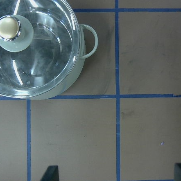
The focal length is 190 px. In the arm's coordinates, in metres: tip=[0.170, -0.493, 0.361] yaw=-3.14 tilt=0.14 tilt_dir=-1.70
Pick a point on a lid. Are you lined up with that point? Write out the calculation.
Lid: pixel (43, 53)
Where the gripper would land: (103, 125)
Offset right in the picture ~ -0.141 m
Offset up in the picture ~ 0.177 m
Picture right, in the arm's axes = (cos(yaw), sin(yaw)) = (cos(-3.14), sin(-3.14)) = (-1.000, -0.002)
Picture up, in the arm's axes = (-sin(yaw), cos(yaw)) = (0.002, -1.000)
Move = offset right * picture right + offset up * picture up = -0.141 * (-1.000, -0.002) + 0.177 * (0.002, -1.000) = (0.141, -0.177) m
New position = tip + move = (0.170, -0.493) + (0.141, -0.177) = (0.311, -0.670) m
Distance to move = sqrt(0.141**2 + (-0.177)**2) = 0.226 m
Lined up (within 0.02 m)? 0.226 >= 0.02, so no
